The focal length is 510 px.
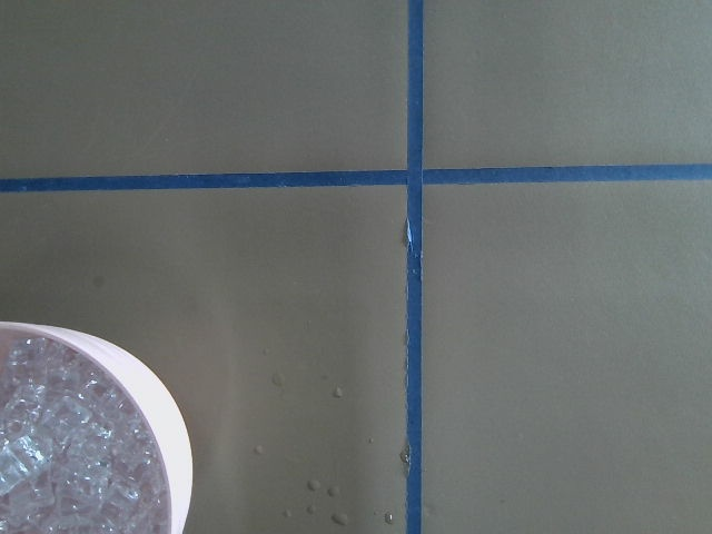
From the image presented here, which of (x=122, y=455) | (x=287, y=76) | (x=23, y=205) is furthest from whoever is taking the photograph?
(x=23, y=205)

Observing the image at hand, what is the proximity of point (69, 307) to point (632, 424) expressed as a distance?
40.7 cm

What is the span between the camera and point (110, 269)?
37.9 centimetres

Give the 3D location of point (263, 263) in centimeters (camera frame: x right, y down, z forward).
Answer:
(-6.7, -0.2, 36.7)

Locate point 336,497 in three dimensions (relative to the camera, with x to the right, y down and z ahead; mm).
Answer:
(-15, 165, 365)

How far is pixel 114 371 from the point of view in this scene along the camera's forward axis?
0.923 ft

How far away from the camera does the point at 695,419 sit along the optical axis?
13.34 inches

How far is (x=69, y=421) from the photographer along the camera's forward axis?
329mm

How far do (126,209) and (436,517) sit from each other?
312 mm

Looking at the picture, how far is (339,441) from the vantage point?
1.193 ft

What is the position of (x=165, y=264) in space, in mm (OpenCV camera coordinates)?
(-140, -1, 375)

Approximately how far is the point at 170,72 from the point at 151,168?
0.07m

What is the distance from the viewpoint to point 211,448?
0.37 meters

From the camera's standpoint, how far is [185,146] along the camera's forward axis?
14.60 inches

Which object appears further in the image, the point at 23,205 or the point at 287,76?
the point at 23,205

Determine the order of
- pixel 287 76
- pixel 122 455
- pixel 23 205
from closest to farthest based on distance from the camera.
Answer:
pixel 122 455 → pixel 287 76 → pixel 23 205

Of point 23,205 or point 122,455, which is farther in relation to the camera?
point 23,205

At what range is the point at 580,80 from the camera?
0.34m

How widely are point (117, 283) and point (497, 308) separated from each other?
274 mm

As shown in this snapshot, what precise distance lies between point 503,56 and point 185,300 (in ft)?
0.92

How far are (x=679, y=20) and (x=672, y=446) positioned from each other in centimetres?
28.1

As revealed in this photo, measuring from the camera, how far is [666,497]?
0.34 metres

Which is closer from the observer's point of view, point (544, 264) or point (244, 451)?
point (544, 264)
